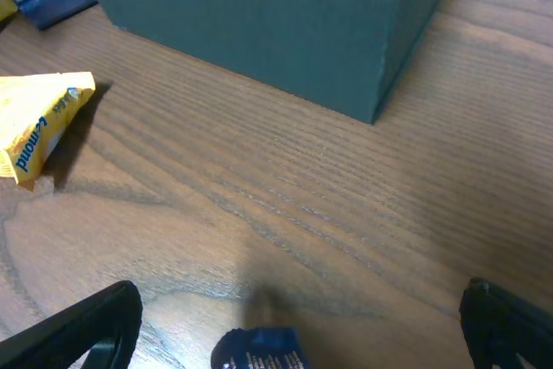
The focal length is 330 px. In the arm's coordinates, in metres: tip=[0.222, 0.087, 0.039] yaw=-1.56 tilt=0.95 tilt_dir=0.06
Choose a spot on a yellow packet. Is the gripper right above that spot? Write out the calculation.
Yellow packet: at (27, 107)
Going straight down, the gripper lands at: (306, 326)
Offset right in the picture ≈ -0.147 m
Offset up in the picture ≈ 0.105 m
Picture right, in the arm's axes = (cos(yaw), sin(yaw)) = (cos(-1.56), sin(-1.56)) = (0.011, -1.000)
Picture up, in the arm's axes = (-sin(yaw), cos(yaw)) = (1.000, 0.011)
Move = offset right × picture right + offset up × picture up = -0.147 × (0.011, -1.000) + 0.105 × (1.000, 0.011) = (0.103, 0.148) m
New position = tip + move = (0.222, 0.087) + (0.103, 0.148) = (0.325, 0.235) m
Distance to move = √(0.103² + 0.148²) = 0.180 m
Lined up (within 0.02 m)? 0.180 ≥ 0.02, so no
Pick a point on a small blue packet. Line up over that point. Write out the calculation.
Small blue packet: at (261, 347)
Going straight down, the gripper lands at: (306, 326)
Offset right in the picture ≈ -0.015 m
Offset up in the picture ≈ -0.009 m
Picture right, in the arm's axes = (cos(yaw), sin(yaw)) = (cos(-1.56), sin(-1.56)) = (0.011, -1.000)
Picture up, in the arm's axes = (-sin(yaw), cos(yaw)) = (1.000, 0.011)
Move = offset right × picture right + offset up × picture up = -0.015 × (0.011, -1.000) + (-0.009) × (1.000, 0.011) = (-0.009, 0.015) m
New position = tip + move = (0.222, 0.087) + (-0.009, 0.015) = (0.213, 0.102) m
Distance to move = √((-0.009)² + 0.015²) = 0.017 m
Lined up to begin with (within 0.02 m)? 0.017 < 0.02, so yes
